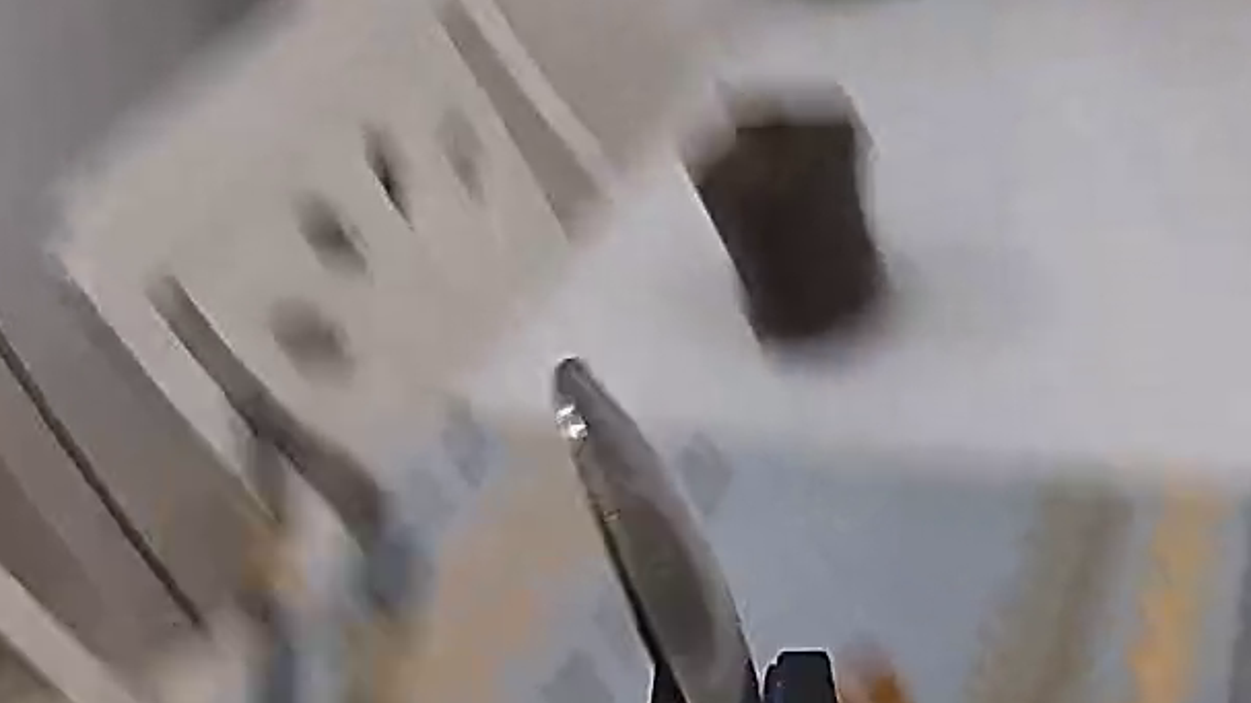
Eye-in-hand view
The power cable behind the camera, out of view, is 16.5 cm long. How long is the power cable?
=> The power cable is 16.5 cm long.
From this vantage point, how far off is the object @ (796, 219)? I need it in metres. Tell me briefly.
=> I'd say 0.534 m.
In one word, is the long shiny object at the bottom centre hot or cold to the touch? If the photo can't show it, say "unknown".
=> Unknown
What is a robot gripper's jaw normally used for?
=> Grasping and holding things
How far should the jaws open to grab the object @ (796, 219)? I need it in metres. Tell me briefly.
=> Probably around 0.068 m.
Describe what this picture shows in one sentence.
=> A blurry close-up shows a shiny, tapered metal object in front of a pale slotted item, a dark brown shape against white, and a pale blue surface with yellowish stripes.
